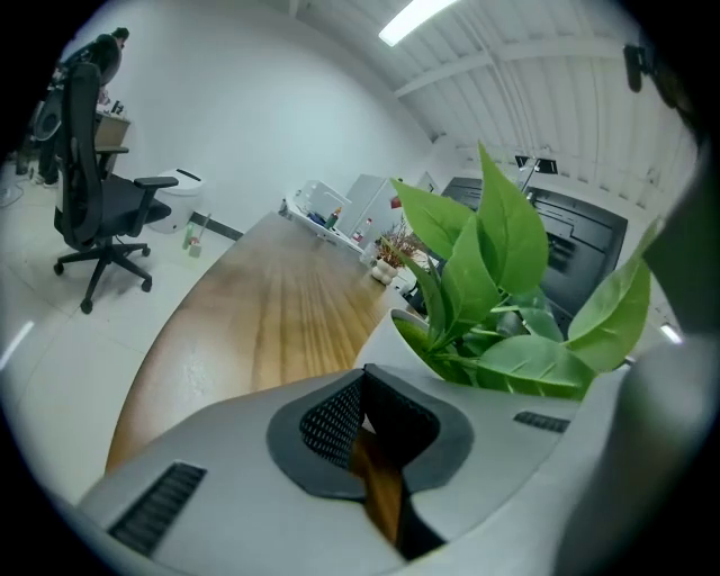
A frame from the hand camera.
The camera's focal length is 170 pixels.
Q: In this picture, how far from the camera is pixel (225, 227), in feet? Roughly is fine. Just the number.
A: 5
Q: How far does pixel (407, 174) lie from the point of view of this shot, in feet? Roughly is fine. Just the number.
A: 6
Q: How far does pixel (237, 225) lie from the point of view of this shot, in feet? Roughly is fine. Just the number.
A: 5
